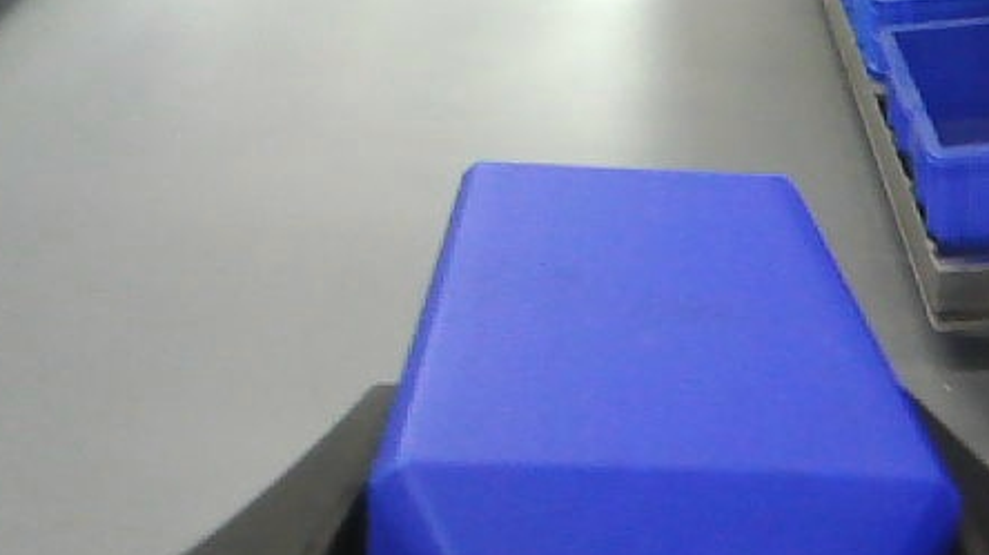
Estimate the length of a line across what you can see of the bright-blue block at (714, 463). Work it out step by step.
Physical size ~ 4.5 cm
Edges: (377, 463), (938, 463)
Size in pixels = 938 - 377 = 561 px
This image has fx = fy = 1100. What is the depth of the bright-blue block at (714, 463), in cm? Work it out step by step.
Distance = focal length * physical size / size in pixels = 1100 * 4.5 / 561 = 8.8 cm
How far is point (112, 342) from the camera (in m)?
1.562
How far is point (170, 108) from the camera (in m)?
2.076
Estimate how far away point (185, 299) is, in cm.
163.7
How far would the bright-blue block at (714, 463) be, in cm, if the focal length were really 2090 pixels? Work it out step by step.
Distance = focal length * physical size / size in pixels = 2090 * 4.5 / 561 = 16.8 cm
